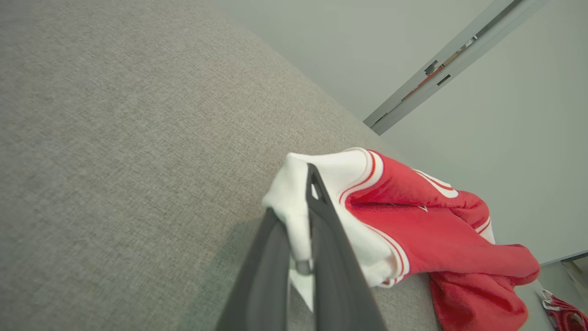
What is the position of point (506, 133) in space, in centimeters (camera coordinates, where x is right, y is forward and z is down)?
(60.0, 61.2, -6.9)

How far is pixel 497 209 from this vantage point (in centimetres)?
76.7

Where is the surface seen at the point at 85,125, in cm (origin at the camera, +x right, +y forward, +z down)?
(-12.1, 12.4, -1.9)

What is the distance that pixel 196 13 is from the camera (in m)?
0.274

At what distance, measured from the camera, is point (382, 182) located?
15.0 cm

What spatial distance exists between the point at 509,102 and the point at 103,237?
0.823 metres

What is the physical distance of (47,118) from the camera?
11.5 centimetres

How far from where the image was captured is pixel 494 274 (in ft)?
0.655

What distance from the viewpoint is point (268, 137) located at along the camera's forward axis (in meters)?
0.204

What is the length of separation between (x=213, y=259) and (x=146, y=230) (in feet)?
0.124

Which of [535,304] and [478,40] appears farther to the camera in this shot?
[478,40]

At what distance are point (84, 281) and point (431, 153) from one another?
0.806 m

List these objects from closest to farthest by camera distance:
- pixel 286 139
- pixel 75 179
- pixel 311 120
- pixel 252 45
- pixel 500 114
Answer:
1. pixel 75 179
2. pixel 286 139
3. pixel 311 120
4. pixel 252 45
5. pixel 500 114

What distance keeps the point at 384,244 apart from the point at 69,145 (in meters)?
0.185

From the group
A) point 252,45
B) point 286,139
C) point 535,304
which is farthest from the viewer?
point 535,304

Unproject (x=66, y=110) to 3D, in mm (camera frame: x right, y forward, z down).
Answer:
(-132, 123, -28)

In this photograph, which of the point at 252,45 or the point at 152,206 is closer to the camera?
the point at 152,206

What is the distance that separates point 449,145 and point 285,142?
2.183 feet

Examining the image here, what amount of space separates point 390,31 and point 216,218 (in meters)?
0.600

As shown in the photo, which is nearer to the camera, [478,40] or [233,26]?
[233,26]

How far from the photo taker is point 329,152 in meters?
0.245

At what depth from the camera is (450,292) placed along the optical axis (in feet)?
0.616

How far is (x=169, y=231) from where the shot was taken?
0.390ft
